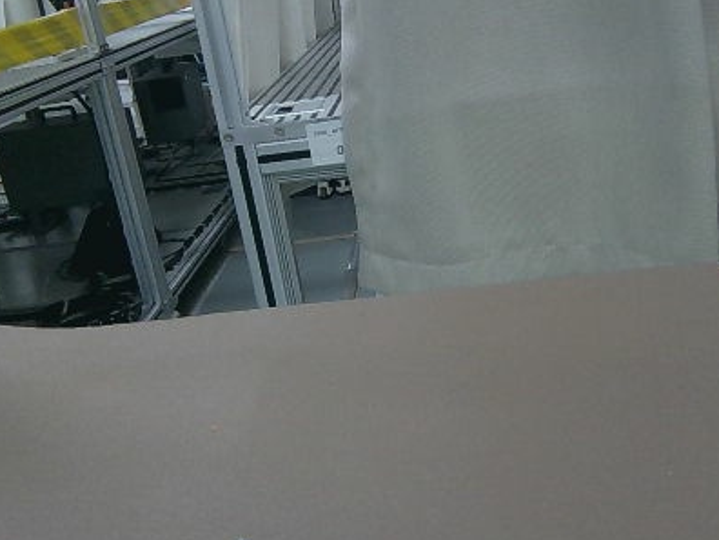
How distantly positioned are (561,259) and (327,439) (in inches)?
28.75

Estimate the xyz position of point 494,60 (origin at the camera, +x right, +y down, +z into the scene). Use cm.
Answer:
(14.9, -23.1, 91.2)

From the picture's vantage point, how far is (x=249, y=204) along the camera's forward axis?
104.4cm

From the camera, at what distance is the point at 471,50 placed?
2.987 feet

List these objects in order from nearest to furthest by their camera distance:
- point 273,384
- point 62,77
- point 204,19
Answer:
point 273,384 < point 204,19 < point 62,77

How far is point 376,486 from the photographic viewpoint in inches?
11.03

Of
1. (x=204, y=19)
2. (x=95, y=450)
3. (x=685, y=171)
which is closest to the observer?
(x=95, y=450)

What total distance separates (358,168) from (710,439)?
2.429 ft

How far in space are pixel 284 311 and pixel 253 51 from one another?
83.8cm

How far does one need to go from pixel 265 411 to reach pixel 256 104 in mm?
839

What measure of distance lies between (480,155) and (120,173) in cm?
158.6

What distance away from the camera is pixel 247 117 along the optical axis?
3.375 feet

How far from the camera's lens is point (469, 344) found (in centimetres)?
35.7

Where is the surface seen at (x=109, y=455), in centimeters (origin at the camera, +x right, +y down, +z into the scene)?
(-9.2, 6.8, 32.5)

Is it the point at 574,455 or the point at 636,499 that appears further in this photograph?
the point at 574,455

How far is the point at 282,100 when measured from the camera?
3.682ft

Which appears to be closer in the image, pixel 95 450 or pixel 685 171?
pixel 95 450

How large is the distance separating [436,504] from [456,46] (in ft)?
2.373

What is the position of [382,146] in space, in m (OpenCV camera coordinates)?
(0.026, -0.141, 0.954)

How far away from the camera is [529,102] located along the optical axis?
3.030ft

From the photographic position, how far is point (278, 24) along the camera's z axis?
1318 millimetres

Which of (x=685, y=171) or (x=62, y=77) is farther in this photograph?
(x=62, y=77)

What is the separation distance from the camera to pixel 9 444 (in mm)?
346
